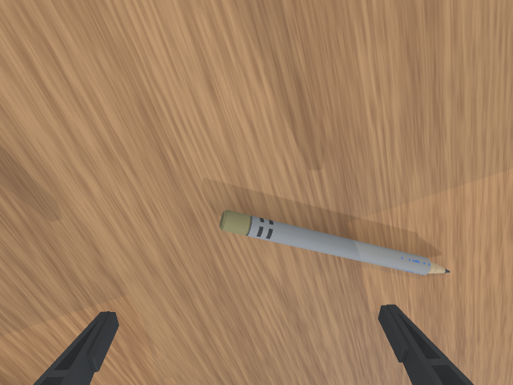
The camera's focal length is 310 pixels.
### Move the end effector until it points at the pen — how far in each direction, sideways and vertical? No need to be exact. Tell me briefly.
Move the gripper 0.03 m right and 0.02 m up.

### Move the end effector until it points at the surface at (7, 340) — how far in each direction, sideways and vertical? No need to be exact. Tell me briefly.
Move the gripper 0.12 m left and 0.03 m down.

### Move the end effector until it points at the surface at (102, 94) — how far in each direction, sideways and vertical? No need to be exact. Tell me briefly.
Move the gripper 0.05 m left and 0.08 m up.

